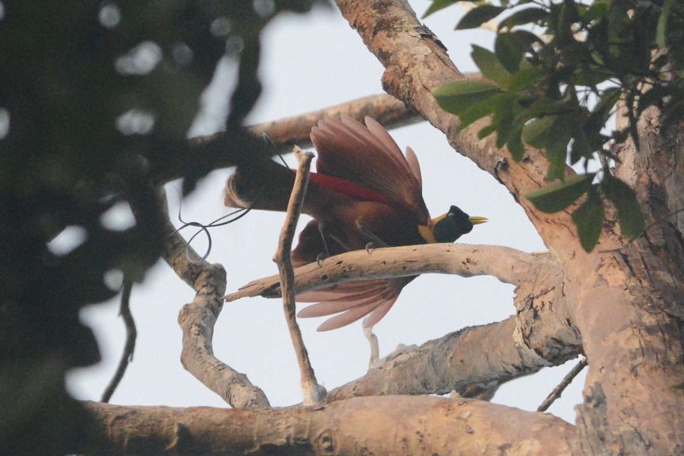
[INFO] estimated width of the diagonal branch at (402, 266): 3 centimetres
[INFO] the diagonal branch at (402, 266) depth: 127 centimetres
